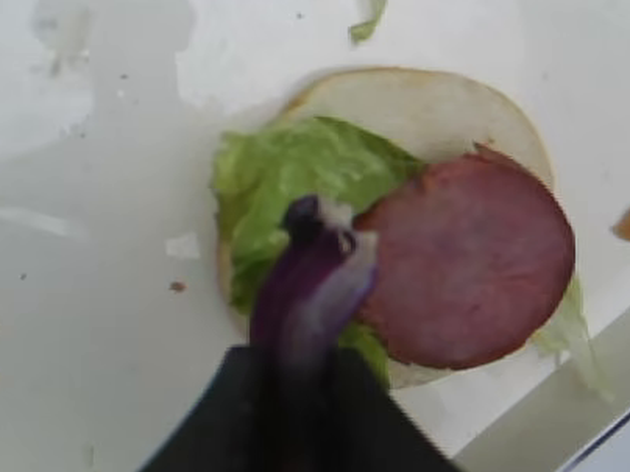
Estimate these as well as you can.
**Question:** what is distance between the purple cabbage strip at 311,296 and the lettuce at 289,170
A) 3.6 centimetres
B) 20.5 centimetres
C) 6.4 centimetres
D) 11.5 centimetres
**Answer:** C

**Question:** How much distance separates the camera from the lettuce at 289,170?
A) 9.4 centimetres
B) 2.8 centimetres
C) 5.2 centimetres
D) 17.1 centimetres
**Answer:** D

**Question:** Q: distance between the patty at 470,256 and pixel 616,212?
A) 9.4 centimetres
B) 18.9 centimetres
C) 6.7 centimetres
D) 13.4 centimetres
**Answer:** C

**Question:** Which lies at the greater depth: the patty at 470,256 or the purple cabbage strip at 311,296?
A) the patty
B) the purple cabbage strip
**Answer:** A

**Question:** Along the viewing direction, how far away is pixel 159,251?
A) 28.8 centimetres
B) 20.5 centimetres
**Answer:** B

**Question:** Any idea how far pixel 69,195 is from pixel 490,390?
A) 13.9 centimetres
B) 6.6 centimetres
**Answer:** A

